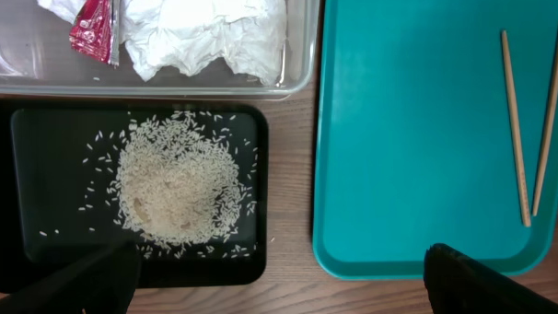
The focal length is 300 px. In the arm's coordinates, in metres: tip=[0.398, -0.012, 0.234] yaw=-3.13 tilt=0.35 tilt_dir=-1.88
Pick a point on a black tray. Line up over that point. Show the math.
Black tray: pixel (52, 126)
Spot straight below the gripper: (258, 152)
Offset right in the image ≈ -0.211 m
Offset up in the image ≈ 0.028 m
Image right, in the arm's axes = (cos(yaw), sin(yaw)) = (cos(-3.13), sin(-3.13)) = (-1.000, -0.012)
Image up, in the arm's axes = (-sin(yaw), cos(yaw)) = (0.012, -1.000)
Move = offset right * image right + offset up * image up = -0.211 * (-1.000, -0.012) + 0.028 * (0.012, -1.000) = (0.211, -0.025) m
Target = tip + move = (0.398, -0.012) + (0.211, -0.025) = (0.609, -0.037) m
Distance to move = sqrt(0.211^2 + (-0.025)^2) = 0.212 m
Lined up before the move (within 0.02 m)? 0.212 >= 0.02, so no
